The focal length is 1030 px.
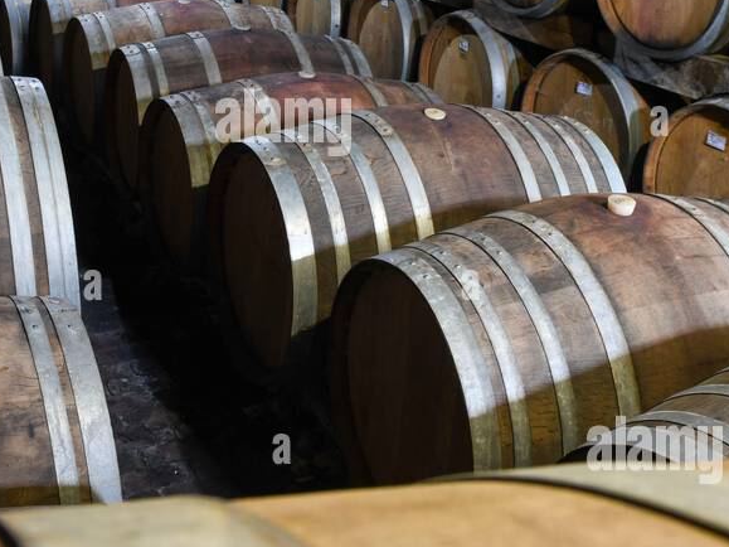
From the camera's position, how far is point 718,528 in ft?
3.18

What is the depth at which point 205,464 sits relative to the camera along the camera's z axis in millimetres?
3953

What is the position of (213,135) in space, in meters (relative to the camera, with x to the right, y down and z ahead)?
(-0.64, -0.58, 4.30)

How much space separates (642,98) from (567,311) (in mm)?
2812

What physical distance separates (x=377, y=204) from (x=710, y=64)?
1865 mm

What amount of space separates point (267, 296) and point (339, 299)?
0.67m

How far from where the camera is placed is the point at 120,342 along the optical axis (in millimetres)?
4757

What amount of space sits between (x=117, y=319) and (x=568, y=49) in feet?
8.81

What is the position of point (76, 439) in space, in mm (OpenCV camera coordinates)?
(-603, 343, 2149)

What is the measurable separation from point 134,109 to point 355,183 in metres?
1.97

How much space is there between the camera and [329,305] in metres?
3.55

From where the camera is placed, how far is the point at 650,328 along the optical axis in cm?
275

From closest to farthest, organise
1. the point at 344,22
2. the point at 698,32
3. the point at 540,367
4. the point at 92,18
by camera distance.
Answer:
the point at 540,367, the point at 698,32, the point at 92,18, the point at 344,22

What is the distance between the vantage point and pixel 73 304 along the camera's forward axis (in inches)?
106

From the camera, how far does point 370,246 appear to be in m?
3.49

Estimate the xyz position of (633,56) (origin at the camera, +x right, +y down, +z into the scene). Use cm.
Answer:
(127, -104, 494)

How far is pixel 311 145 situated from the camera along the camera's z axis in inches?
143

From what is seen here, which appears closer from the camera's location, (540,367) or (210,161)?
(540,367)

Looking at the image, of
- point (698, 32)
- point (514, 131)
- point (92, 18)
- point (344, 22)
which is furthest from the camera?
point (344, 22)

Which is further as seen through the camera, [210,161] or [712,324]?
[210,161]

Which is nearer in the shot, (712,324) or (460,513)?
(460,513)

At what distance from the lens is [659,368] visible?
2.72 metres

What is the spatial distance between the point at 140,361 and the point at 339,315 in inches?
67.2
